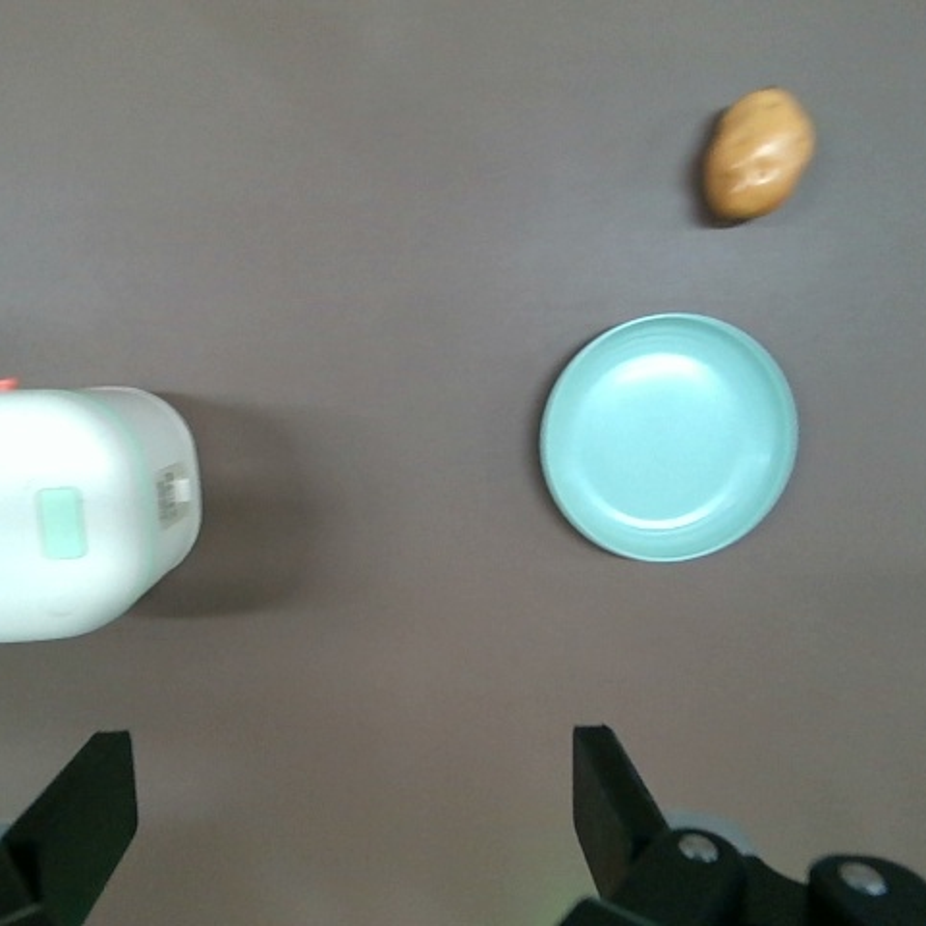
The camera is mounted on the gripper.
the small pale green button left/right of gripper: left
